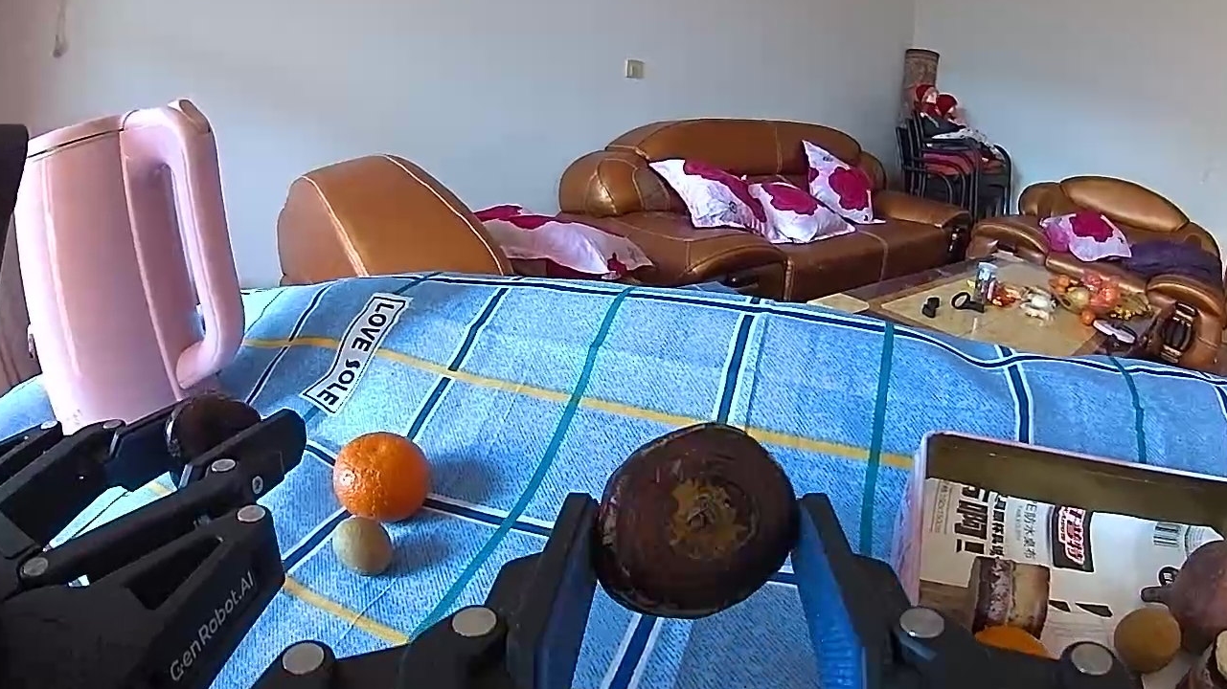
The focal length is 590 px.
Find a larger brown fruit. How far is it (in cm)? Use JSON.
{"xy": [697, 533], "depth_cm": 10.5}
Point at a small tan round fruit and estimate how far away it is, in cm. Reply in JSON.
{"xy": [1147, 641], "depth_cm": 15.5}
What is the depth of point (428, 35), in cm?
189.5
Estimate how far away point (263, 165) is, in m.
1.655
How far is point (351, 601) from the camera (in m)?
0.197
